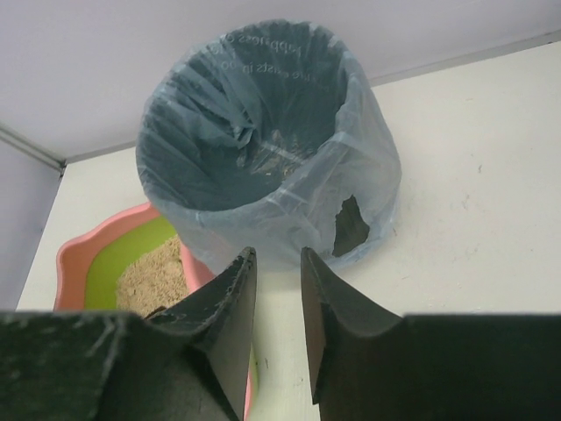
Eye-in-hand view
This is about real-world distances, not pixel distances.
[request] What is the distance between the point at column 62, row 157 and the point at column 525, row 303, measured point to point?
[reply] Approximately 106.1cm.
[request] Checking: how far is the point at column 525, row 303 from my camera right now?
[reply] The depth is 40.5cm.
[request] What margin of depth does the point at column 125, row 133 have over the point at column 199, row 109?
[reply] Looks like 40.0cm.
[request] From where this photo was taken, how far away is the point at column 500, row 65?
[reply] Looks like 54.5cm.
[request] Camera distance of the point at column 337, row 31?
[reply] Close to 55.2cm.
